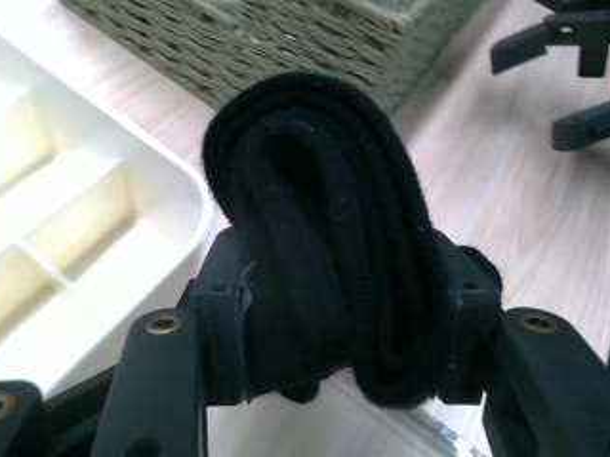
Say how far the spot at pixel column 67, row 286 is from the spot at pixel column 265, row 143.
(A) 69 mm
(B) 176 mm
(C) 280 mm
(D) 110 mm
(B) 176 mm
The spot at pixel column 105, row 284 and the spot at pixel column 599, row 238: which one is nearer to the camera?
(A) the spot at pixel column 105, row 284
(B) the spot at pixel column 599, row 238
(A) the spot at pixel column 105, row 284
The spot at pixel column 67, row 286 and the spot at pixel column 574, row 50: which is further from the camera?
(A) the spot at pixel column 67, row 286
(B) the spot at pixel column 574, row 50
(B) the spot at pixel column 574, row 50
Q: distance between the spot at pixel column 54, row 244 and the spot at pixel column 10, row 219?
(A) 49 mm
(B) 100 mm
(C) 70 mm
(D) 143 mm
(A) 49 mm
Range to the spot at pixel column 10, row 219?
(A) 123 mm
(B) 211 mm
(B) 211 mm
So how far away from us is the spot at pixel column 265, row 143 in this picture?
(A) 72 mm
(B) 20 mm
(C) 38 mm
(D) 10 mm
(A) 72 mm
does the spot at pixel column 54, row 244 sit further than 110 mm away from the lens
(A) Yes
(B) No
(A) Yes
